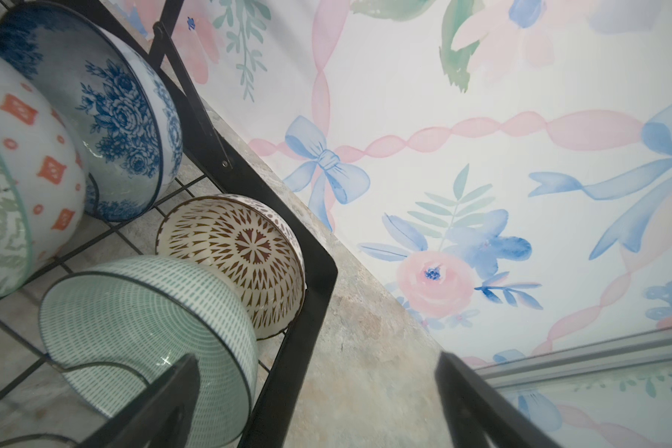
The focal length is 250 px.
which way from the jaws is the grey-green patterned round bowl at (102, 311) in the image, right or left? left
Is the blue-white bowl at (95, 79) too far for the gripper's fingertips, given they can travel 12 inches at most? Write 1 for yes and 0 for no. 0
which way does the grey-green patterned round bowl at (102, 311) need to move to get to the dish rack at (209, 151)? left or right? right
